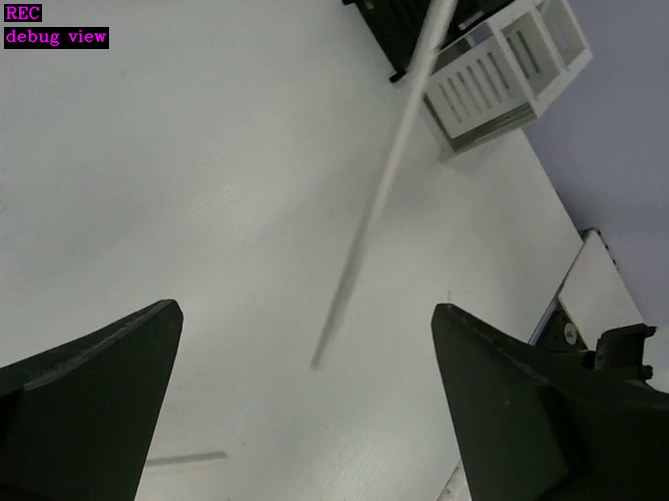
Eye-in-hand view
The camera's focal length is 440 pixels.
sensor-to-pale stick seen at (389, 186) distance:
477 millimeters
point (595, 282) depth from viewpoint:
698 millimeters
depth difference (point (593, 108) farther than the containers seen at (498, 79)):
195 millimeters
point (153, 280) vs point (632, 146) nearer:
point (153, 280)
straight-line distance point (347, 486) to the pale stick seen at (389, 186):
294 millimeters
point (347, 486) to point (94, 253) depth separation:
78 millimeters
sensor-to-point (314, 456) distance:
367 millimeters
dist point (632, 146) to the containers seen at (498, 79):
326 millimeters
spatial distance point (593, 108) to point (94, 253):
668 millimeters
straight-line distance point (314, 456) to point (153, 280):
196 millimeters
